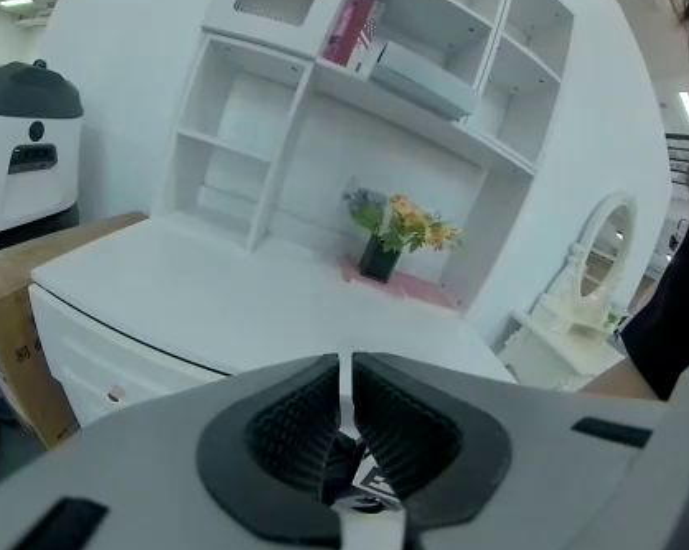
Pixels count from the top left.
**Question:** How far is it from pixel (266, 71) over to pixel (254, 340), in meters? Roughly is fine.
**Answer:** approximately 0.70 meters

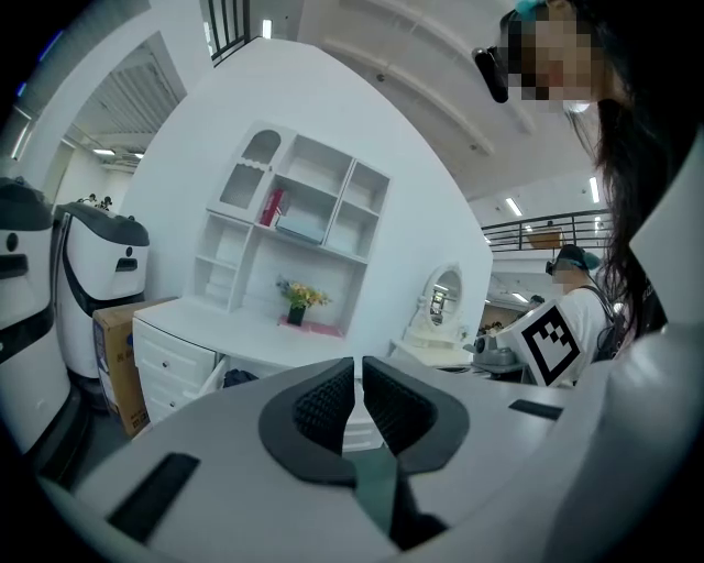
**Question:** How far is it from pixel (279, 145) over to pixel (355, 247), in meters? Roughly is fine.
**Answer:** approximately 0.84 meters

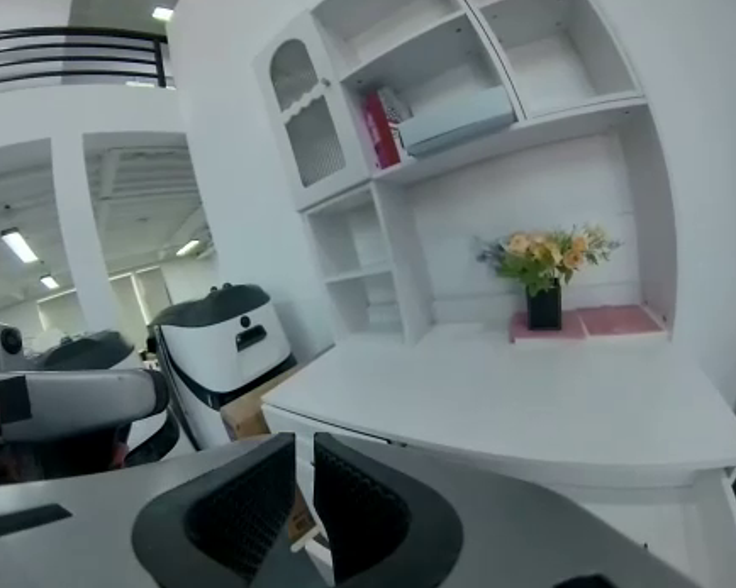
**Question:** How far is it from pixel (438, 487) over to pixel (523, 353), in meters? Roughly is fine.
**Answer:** approximately 0.64 meters

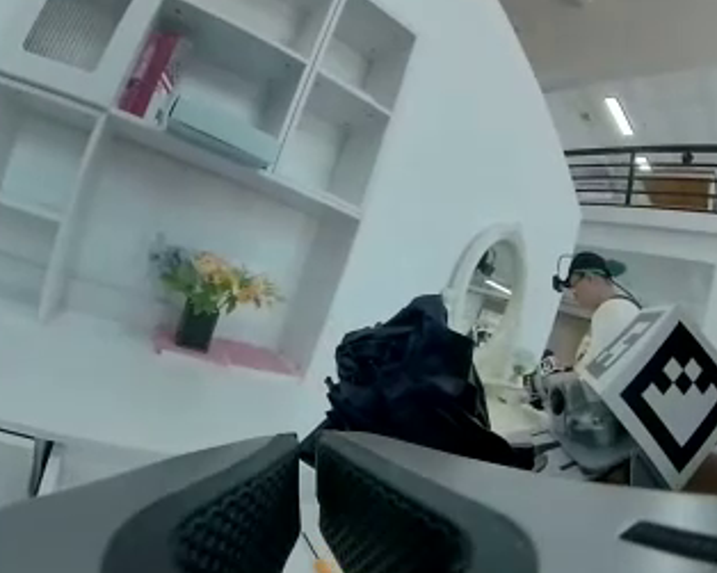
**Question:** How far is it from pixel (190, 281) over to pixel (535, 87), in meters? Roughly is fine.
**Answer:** approximately 2.11 meters

